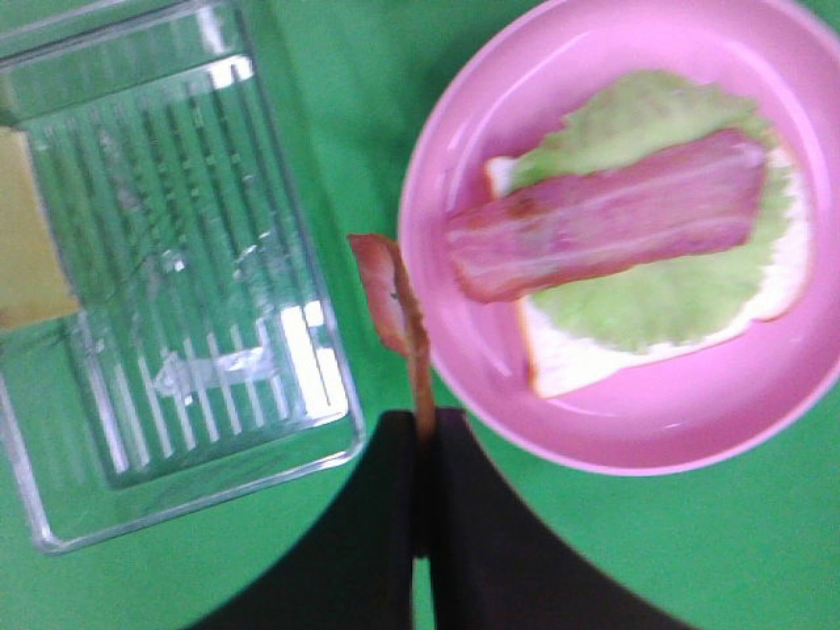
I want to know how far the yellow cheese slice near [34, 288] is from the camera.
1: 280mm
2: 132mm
1
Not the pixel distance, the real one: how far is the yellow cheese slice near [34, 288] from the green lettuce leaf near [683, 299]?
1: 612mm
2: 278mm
2
